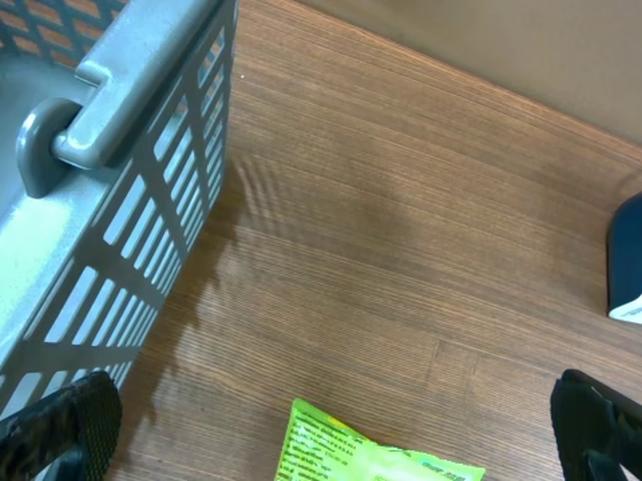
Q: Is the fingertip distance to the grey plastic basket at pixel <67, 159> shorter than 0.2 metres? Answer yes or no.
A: Yes.
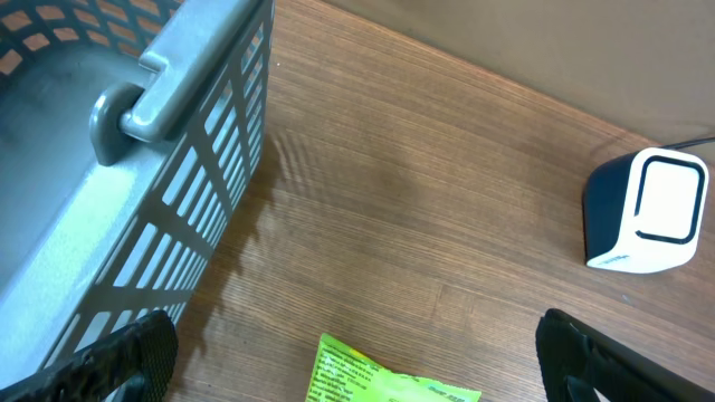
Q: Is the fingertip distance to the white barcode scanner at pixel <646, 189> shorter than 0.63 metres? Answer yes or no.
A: Yes.
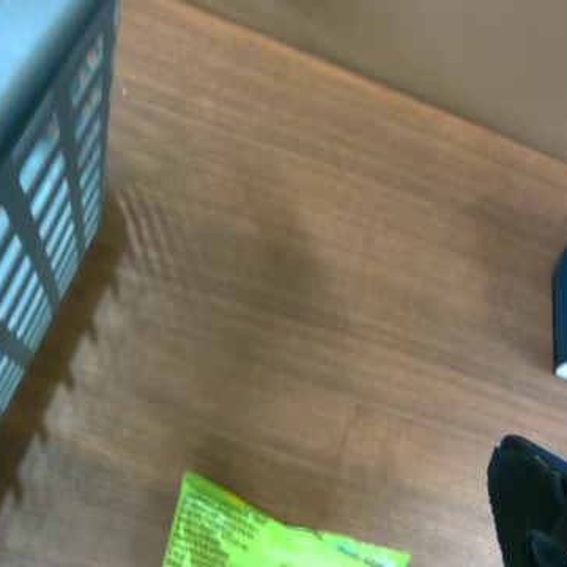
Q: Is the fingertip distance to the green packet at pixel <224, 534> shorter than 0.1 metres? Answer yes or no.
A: No.
